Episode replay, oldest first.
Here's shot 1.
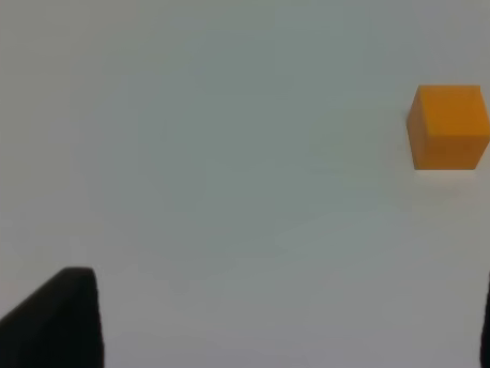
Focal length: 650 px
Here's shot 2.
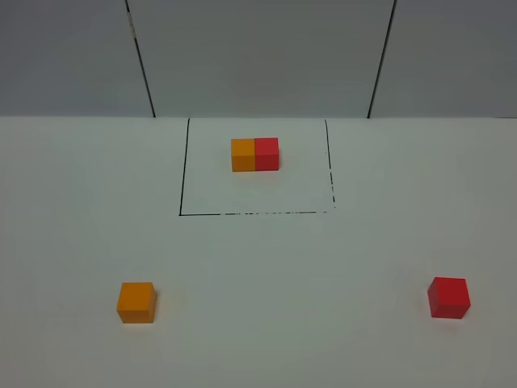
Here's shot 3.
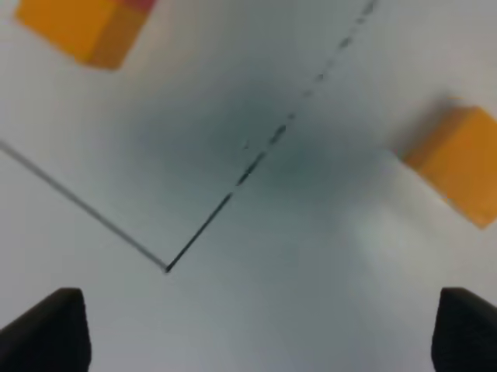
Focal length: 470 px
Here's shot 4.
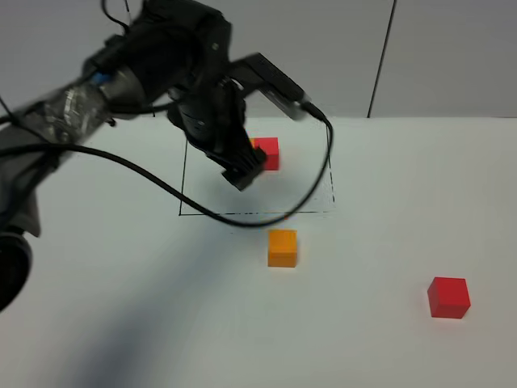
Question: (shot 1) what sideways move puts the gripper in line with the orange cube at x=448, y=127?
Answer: 9.6 cm right, approximately.

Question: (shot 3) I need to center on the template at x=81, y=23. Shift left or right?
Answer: My answer: left.

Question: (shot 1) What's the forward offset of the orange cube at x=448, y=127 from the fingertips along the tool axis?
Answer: Around 24.6 cm to go.

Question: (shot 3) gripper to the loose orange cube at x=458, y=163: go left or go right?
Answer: Looks like right.

